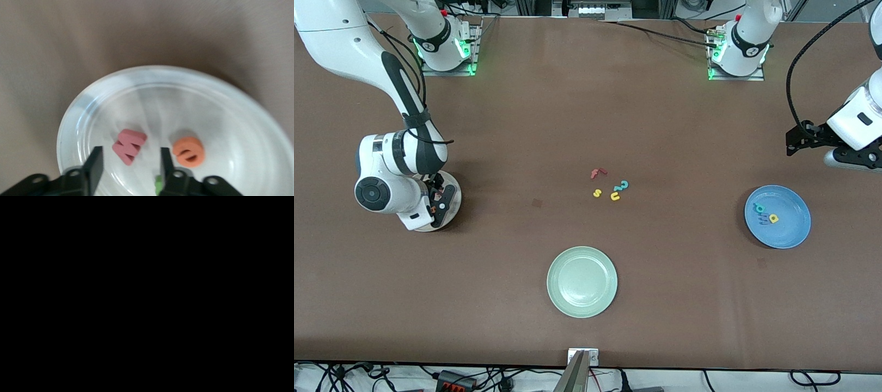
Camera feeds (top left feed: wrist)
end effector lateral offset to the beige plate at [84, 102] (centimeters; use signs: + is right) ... -4.0
